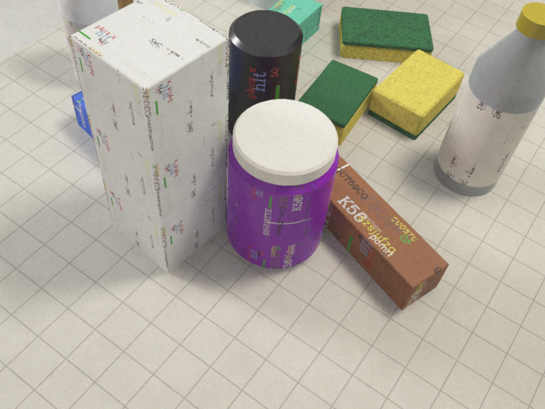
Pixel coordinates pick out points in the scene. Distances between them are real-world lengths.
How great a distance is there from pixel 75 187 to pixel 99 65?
21.7 cm

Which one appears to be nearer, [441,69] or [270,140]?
[270,140]

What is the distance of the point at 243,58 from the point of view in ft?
1.738

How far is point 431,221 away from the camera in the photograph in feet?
1.883

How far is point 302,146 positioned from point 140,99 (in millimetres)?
130

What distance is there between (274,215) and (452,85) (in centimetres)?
29.3

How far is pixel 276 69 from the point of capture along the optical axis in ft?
1.749

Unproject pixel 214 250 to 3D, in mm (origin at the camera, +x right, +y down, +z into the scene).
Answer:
(-51, 41, 537)

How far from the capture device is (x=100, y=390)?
454 mm

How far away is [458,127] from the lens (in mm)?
553

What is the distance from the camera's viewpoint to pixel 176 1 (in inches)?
29.89

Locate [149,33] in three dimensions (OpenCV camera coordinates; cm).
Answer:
(-7.9, -11.0, 39.0)

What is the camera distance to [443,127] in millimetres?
653

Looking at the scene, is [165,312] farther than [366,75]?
No

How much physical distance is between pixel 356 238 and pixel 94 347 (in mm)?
231

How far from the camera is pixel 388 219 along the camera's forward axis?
0.523m

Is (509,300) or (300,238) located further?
(509,300)
